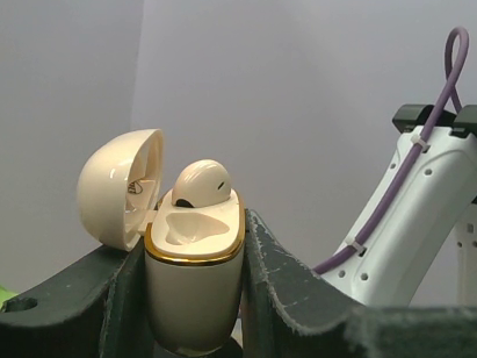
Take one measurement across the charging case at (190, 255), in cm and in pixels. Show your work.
Real size ≈ 5.3 cm
Opposite edges: (116, 139), (234, 324)
Apparent size = √((234 - 116)² + (324 - 139)²) = 219 px
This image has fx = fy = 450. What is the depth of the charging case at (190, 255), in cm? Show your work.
Distance from the camera = focal length × real size / apparent size = 450 × 5.3 / 219 = 10.9 cm
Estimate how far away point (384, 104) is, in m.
0.788
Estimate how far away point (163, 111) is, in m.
1.027
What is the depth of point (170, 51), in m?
1.022
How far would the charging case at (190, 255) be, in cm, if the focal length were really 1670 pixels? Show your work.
Distance from the camera = focal length × real size / apparent size = 1670 × 5.3 / 219 = 40.4 cm
